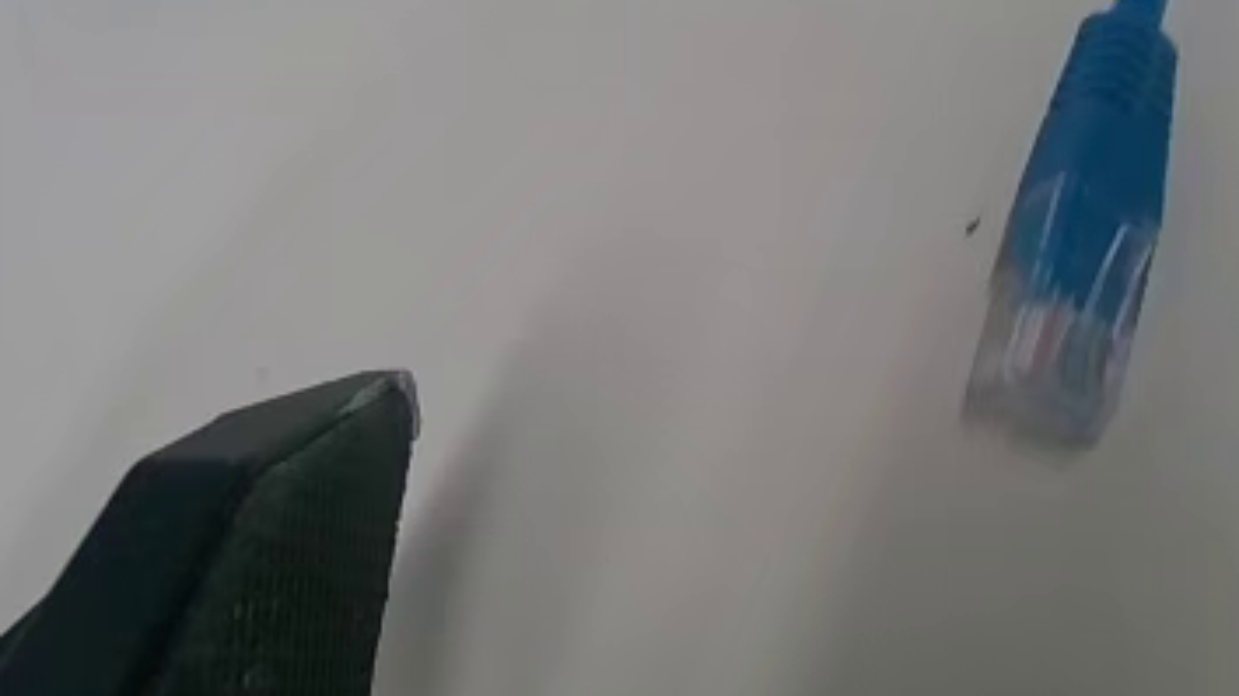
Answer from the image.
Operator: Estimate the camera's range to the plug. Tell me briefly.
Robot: The camera is separated from the plug by 0.119m.
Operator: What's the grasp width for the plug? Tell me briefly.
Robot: To grasp the plug, the gripper must open about 0.013m.
